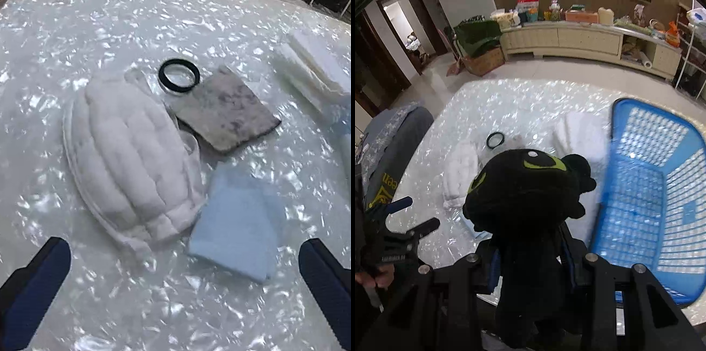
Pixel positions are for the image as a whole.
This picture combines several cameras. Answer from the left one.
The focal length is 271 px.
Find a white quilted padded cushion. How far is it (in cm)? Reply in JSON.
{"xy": [130, 164], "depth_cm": 20.0}
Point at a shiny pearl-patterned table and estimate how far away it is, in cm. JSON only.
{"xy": [89, 49], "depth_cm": 28.1}
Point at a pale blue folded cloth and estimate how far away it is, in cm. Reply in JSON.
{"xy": [235, 230], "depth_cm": 21.0}
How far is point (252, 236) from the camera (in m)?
0.210
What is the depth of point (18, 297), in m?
0.064
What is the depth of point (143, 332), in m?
0.163
